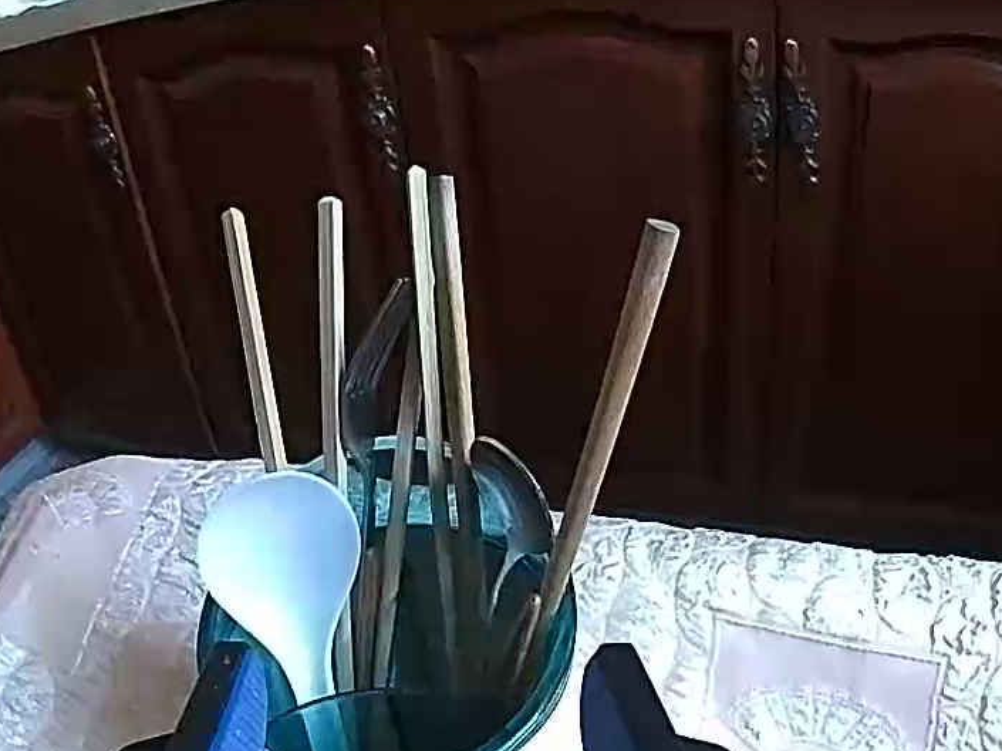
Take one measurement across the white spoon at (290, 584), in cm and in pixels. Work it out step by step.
Physical size ≈ 5.2 cm
Edges: (198, 566), (348, 596)
Apparent size = √((348 − 198)² + (596 − 566)²) = 153 px
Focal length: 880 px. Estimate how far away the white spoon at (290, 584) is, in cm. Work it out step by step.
Distance = focal length × physical size / apparent size = 880 × 5.2 / 153 = 29.9 cm
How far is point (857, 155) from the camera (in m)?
0.741
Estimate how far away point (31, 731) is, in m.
0.383
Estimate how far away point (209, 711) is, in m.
0.102
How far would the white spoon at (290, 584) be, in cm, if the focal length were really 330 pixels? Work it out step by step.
Distance = focal length × physical size / apparent size = 330 × 5.2 / 153 = 11.2 cm
